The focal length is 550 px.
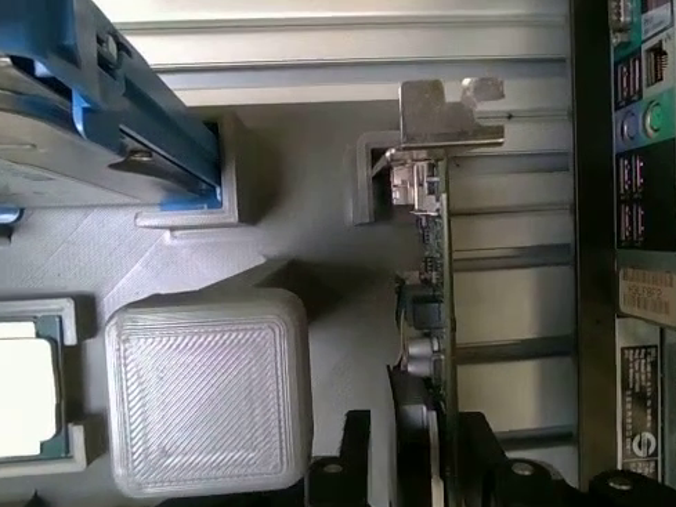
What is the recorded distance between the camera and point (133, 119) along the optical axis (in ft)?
0.34

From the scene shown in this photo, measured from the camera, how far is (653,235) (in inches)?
7.19

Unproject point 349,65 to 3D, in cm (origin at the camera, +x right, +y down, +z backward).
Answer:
(0.5, -7.6, -22.1)

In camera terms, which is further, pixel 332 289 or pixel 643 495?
pixel 332 289

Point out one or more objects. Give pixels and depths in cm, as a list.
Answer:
- grey holder (308,218): 21.6 cm
- gpu (426,322): 14.7 cm

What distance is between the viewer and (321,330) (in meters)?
0.22

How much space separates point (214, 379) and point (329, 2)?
18.6 cm

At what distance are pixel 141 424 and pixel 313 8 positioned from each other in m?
0.19

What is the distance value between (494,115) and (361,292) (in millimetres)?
91

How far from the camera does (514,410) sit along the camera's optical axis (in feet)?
0.74

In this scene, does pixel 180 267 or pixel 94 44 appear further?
pixel 180 267

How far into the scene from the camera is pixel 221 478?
78 mm

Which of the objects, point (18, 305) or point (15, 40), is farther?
point (18, 305)

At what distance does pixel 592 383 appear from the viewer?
0.690 feet

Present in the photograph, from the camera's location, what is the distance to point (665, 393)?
0.21 meters

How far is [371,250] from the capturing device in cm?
21.7

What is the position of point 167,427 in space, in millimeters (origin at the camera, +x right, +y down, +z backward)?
(-24, 24, -77)

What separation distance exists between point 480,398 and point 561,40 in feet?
0.50
